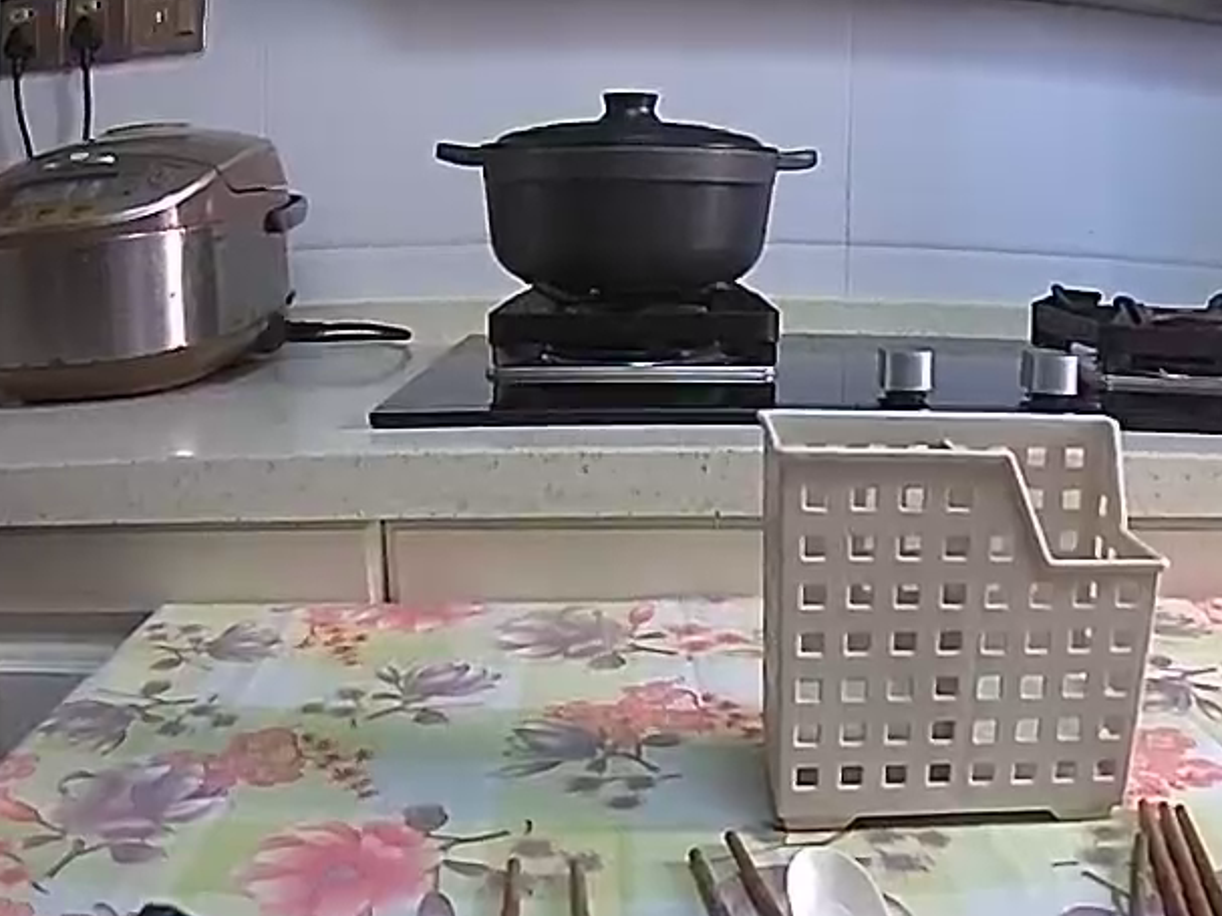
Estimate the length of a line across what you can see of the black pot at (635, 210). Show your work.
Actual size ~ 24.2 cm
Edge pixels: (492, 243), (792, 151)
Size in the image = sqrt((792 - 492)**2 + (243 - 151)**2) = 314 px
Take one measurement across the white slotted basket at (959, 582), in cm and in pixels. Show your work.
Actual size ~ 14.6 cm
Edge pixels: (766, 620), (1152, 615)
Size in the image = sqrt((1152 - 766)**2 + (620 - 615)**2) = 386 px
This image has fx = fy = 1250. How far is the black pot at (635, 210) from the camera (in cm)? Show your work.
Depth = focal length * actual size / size in the image = 1250 * 24.2 / 314 = 96.3 cm
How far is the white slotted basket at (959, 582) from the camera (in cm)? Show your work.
Depth = focal length * actual size / size in the image = 1250 * 14.6 / 386 = 47.3 cm
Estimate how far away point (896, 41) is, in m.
1.199
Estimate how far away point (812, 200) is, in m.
1.242
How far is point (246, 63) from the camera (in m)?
1.152
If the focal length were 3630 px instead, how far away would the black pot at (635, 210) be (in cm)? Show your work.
Depth = focal length * actual size / size in the image = 3630 * 24.2 / 314 = 279.8 cm
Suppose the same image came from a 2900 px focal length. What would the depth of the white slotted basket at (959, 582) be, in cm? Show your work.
Depth = focal length * actual size / size in the image = 2900 * 14.6 / 386 = 109.7 cm
